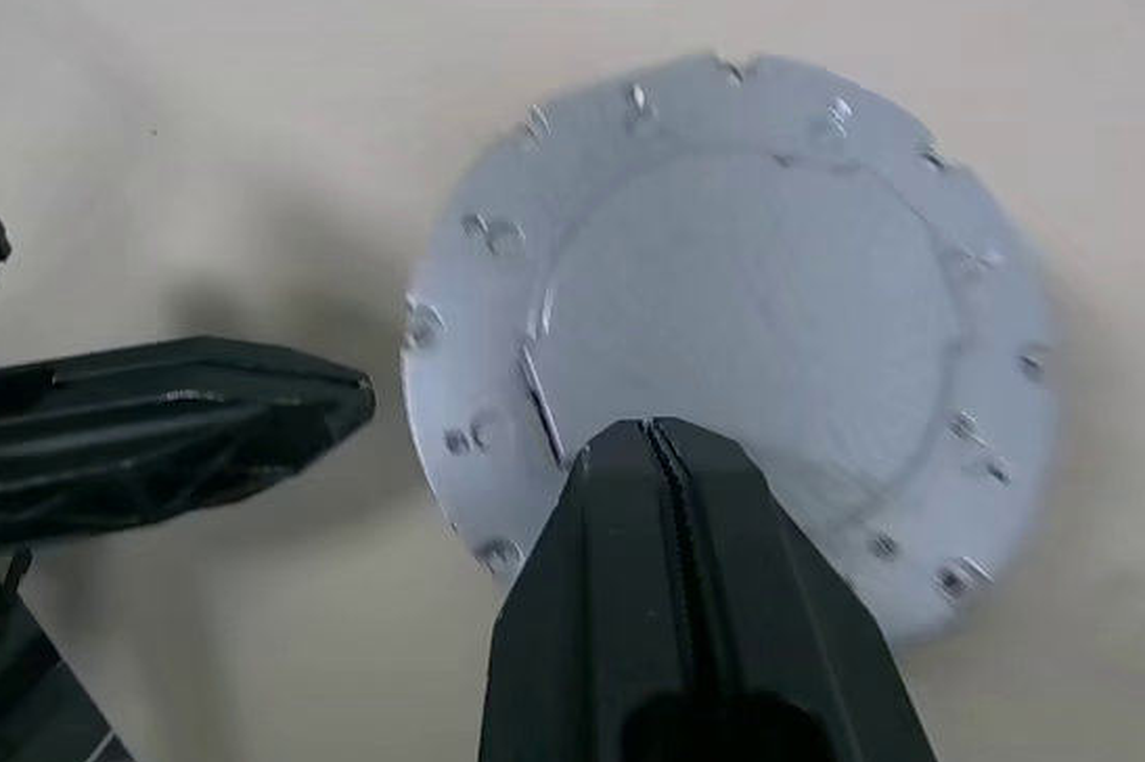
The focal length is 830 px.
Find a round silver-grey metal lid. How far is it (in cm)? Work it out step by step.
Position in the image: (742, 252)
Edge pixels: (413, 286), (1044, 381)
Size in the image = sqrt((1044 - 413)**2 + (381 - 286)**2) = 638 px
Physical size ~ 8.2 cm
Distance from the camera = focal length * physical size / size in the image = 830 * 8.2 / 638 = 10.7 cm
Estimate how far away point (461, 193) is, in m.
0.114
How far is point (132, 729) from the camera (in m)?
0.168
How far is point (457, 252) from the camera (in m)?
0.111
